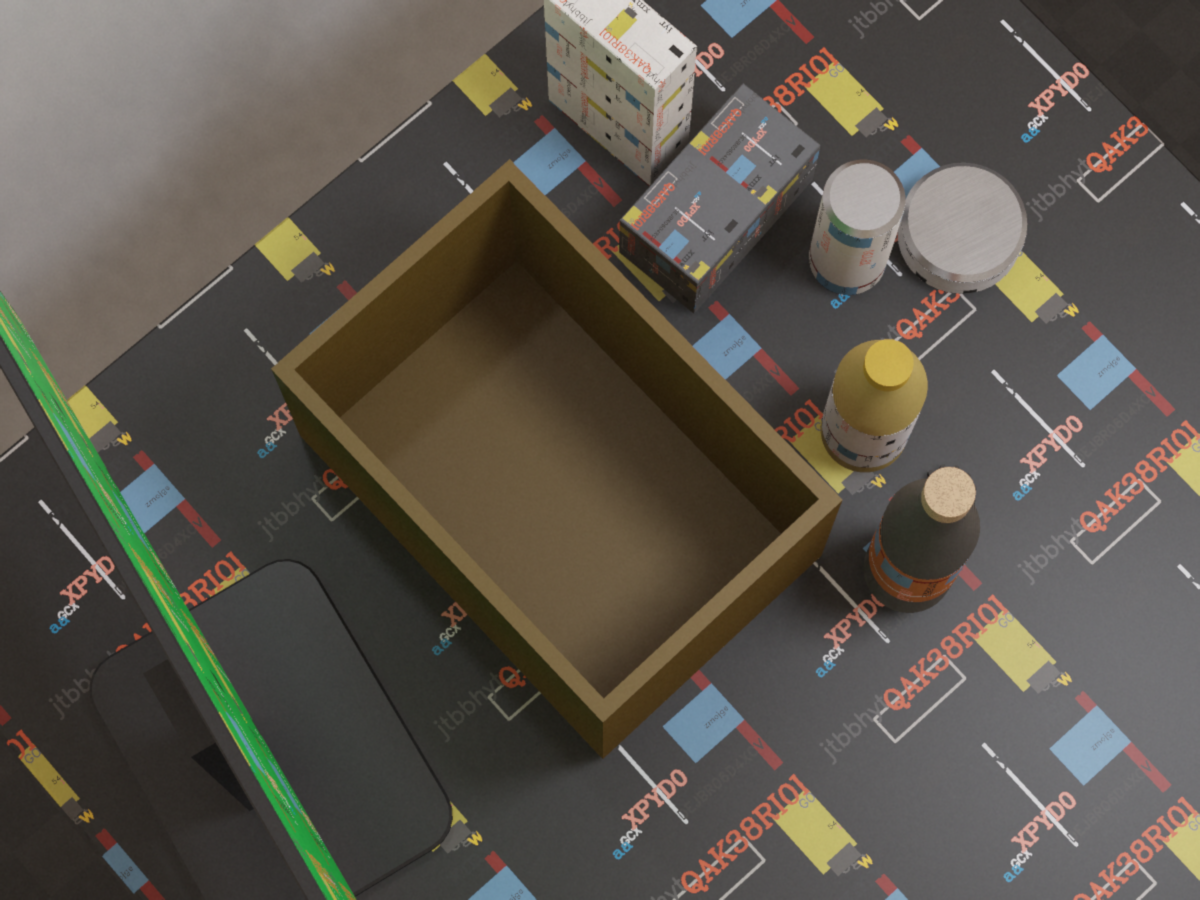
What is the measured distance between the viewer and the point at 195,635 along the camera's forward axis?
1.611 m

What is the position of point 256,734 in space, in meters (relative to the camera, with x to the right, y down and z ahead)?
(-0.201, 0.167, 1.651)

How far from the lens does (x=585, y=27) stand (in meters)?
1.772

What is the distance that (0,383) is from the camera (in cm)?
245.7

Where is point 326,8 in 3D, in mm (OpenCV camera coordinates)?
(-225, -364, 2322)

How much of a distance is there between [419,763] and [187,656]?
494 millimetres

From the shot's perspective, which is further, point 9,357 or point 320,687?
point 320,687

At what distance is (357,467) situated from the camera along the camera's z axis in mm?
1753

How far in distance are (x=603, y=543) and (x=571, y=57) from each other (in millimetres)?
322

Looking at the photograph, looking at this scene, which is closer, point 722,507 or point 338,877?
point 338,877

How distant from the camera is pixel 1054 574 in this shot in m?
1.880

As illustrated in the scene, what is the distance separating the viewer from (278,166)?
2531 mm

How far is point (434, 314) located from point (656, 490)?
0.190m

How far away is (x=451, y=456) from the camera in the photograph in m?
1.897

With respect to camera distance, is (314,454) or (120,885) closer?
(314,454)

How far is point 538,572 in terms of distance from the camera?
1.878 m

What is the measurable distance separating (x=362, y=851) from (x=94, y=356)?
2.883ft
